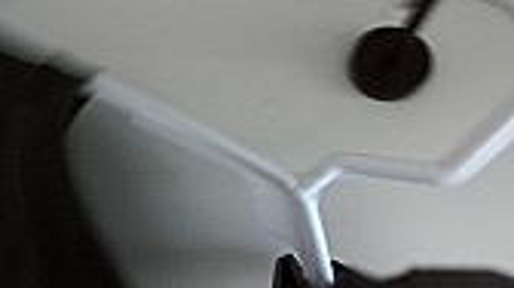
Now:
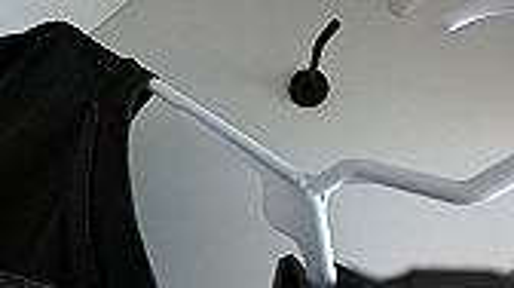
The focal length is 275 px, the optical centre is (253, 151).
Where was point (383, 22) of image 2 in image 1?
out of view
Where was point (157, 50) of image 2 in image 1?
out of view
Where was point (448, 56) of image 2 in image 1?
out of view
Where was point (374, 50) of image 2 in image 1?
out of view
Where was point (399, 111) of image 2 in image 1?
out of view
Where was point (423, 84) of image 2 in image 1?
out of view
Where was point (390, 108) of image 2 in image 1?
out of view
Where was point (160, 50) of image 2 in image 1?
out of view
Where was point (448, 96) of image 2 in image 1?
out of view
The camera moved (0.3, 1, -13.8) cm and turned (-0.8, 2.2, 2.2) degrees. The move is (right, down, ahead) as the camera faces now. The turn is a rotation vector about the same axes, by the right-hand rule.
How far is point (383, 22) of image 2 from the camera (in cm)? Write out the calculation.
Match in image 1: out of view, so can't triangulate
Depth ~ 29.0 cm
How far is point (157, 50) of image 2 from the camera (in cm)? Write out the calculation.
Match in image 1: out of view, so can't triangulate
Depth ~ 30.3 cm
